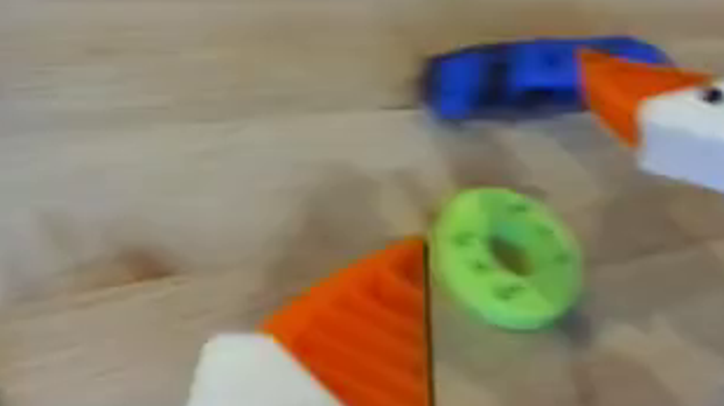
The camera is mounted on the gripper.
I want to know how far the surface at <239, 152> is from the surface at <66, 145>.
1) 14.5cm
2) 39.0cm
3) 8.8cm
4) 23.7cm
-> 3
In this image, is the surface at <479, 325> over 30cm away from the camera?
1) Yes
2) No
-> 1
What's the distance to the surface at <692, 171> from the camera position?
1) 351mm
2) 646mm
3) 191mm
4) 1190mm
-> 1
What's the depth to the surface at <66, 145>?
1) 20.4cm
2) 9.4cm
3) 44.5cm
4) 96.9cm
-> 3
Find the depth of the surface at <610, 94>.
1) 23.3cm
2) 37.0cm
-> 2
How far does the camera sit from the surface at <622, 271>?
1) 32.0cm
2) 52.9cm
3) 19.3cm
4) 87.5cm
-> 2
